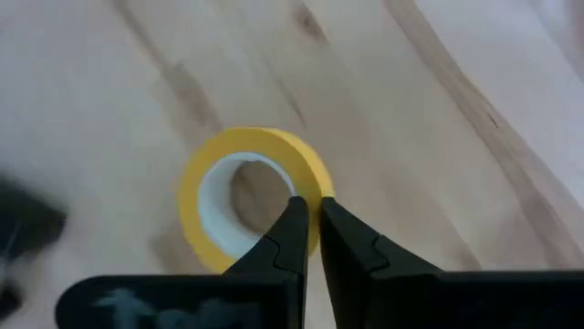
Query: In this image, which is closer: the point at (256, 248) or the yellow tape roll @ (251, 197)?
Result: That would be the point at (256, 248).
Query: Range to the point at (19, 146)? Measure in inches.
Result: Depth: 5.9 in.
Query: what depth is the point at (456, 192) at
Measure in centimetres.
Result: The camera is 14.6 cm from the point at (456, 192).
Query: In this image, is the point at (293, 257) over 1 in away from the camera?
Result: yep
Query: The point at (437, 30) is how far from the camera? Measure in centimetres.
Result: Roughly 14.3 cm from the viewpoint.
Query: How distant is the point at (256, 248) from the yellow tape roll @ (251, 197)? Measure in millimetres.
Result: Somewhere around 80 mm.
